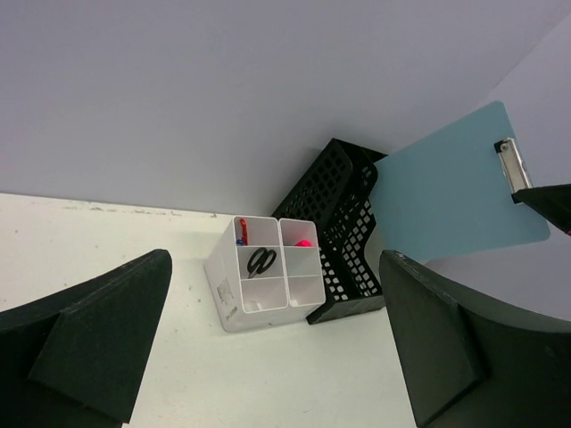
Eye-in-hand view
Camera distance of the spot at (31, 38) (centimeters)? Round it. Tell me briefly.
Looking through the camera, the spot at (31, 38) is about 39 cm away.

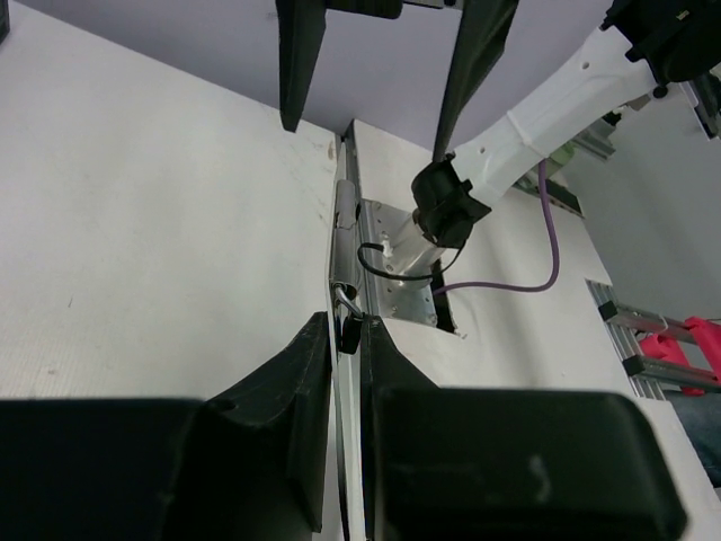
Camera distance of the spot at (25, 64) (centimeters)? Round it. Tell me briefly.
Looking through the camera, the spot at (25, 64) is about 49 cm away.

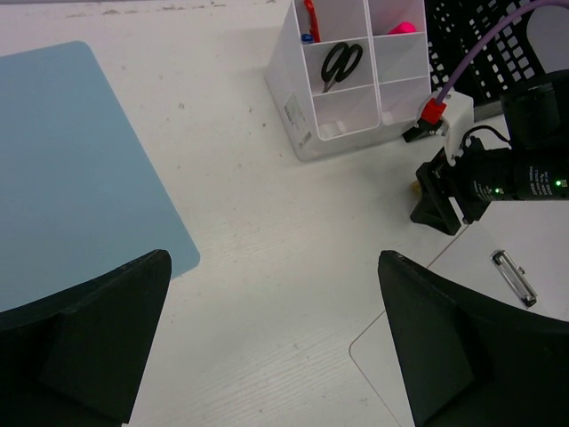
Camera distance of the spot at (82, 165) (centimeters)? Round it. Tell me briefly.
Looking through the camera, the spot at (82, 165) is about 38 cm away.

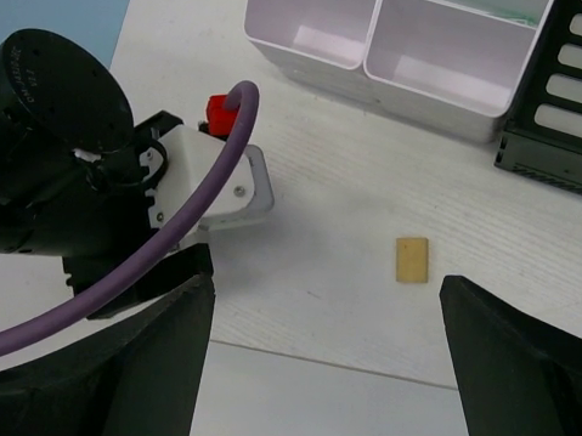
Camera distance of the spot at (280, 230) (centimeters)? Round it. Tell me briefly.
Looking through the camera, the spot at (280, 230) is about 38 cm away.

